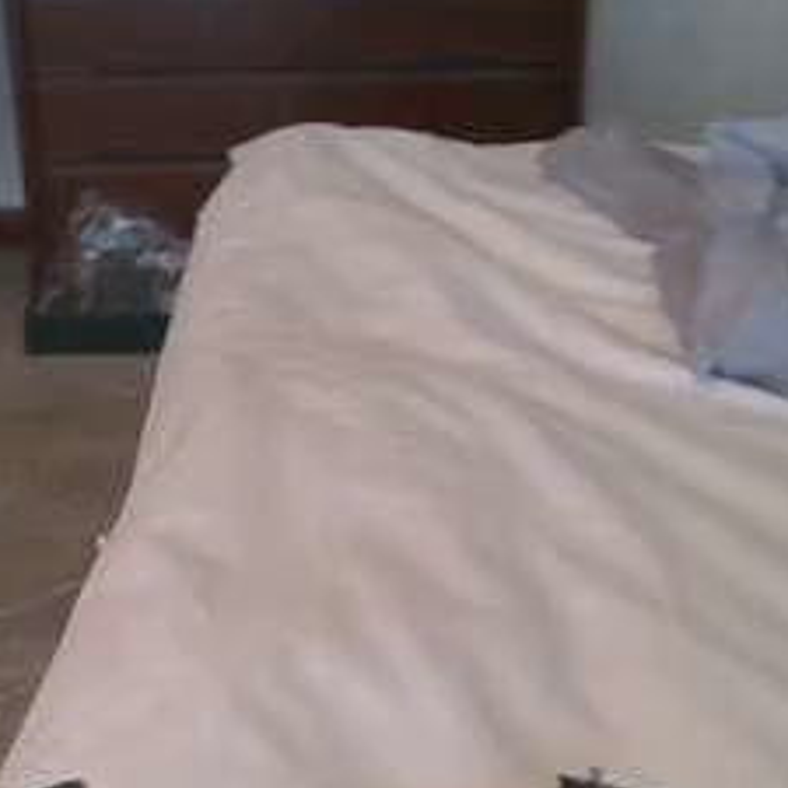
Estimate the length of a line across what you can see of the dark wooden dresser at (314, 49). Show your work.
Real span ≈ 112.2 cm
Edge pixels: (16, 77), (584, 24)
Span in the image = √((584 − 16)² + (77 − 24)²) = 570 px
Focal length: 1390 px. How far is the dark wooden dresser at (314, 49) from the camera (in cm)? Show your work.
Depth = focal length × real span / span in the image = 1390 × 112.2 / 570 = 273.6 cm
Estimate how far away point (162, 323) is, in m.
2.673
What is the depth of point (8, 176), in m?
3.335
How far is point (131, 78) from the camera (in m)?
2.755
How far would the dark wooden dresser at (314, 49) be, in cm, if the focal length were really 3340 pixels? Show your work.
Depth = focal length × real span / span in the image = 3340 × 112.2 / 570 = 657.5 cm
